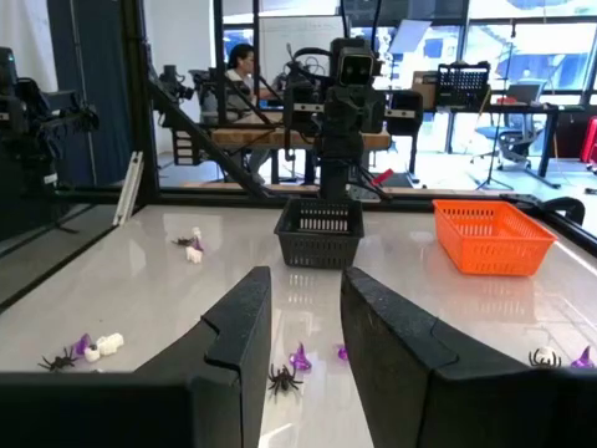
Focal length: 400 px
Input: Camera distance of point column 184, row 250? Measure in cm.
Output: 55.6 cm
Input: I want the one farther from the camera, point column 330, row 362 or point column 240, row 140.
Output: Point column 240, row 140
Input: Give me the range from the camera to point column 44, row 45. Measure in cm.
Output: 227.2 cm
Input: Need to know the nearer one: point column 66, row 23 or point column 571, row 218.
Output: Point column 571, row 218
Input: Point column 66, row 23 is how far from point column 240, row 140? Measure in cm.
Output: 150.5 cm
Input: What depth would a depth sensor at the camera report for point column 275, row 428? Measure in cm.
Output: 28.0 cm
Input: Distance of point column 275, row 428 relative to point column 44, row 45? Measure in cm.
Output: 274.0 cm
